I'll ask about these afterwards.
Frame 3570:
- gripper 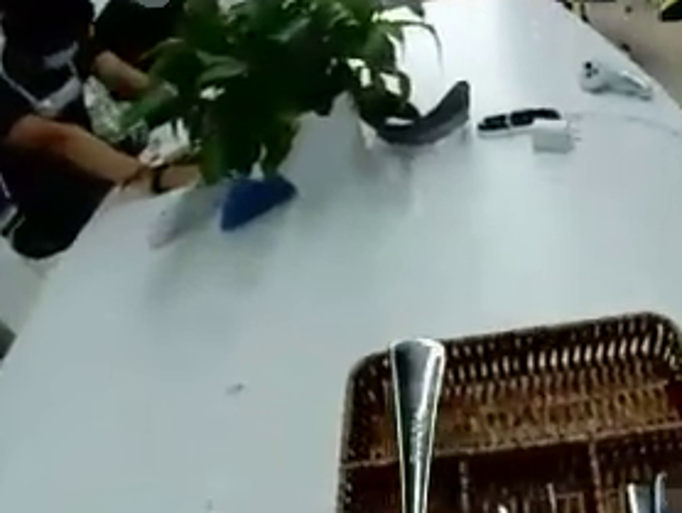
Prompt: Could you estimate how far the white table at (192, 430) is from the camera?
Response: 45.1cm

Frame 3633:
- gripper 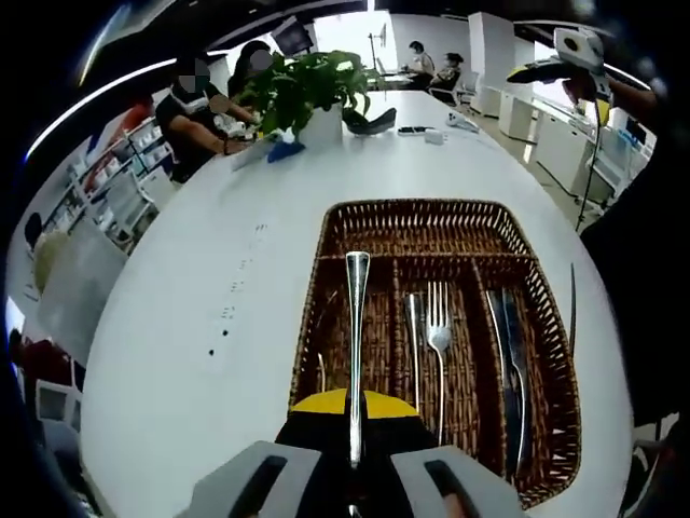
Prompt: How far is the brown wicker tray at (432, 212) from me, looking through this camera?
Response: 29.0cm

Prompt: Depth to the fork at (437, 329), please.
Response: 21.4cm

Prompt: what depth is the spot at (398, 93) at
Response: 109.4cm

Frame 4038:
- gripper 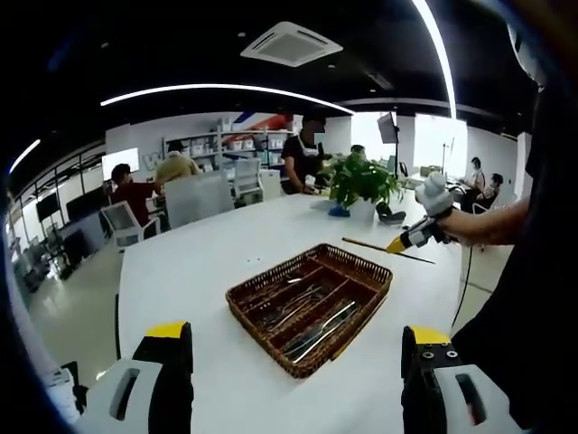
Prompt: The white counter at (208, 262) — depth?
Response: 54.9cm

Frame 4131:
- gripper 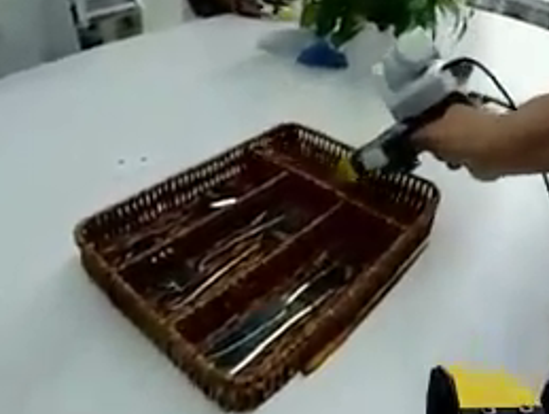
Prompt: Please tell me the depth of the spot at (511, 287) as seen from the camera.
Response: 45.2cm

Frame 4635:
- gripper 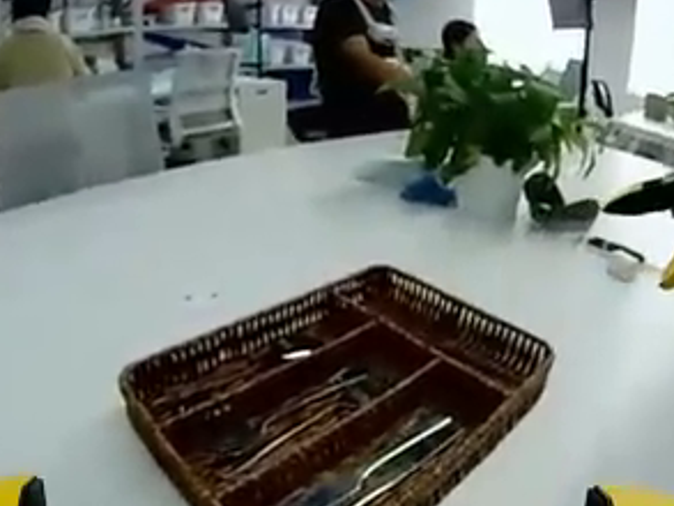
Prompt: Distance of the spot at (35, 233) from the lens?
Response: 69.7cm

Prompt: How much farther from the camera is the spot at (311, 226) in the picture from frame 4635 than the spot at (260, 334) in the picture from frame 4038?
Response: 49.1cm

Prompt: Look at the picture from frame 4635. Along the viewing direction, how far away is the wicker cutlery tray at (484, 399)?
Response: 41.5cm

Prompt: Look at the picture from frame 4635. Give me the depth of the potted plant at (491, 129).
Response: 80.1cm

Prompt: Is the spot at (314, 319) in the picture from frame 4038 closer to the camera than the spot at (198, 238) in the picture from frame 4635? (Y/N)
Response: Y

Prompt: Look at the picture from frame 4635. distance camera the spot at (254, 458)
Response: 35.9cm

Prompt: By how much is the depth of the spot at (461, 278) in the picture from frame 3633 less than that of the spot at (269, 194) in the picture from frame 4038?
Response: 280.1cm

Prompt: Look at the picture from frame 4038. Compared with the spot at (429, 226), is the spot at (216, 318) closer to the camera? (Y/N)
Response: N

